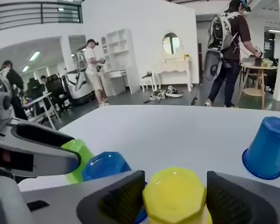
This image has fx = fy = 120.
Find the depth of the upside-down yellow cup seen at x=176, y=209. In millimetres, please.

63 mm

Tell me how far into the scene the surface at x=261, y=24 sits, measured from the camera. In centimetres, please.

258.7 cm

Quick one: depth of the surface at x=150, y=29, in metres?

3.069 m

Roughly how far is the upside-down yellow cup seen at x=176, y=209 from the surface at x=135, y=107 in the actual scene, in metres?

0.403 m

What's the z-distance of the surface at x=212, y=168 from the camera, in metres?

0.154 m

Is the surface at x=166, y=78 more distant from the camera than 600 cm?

No

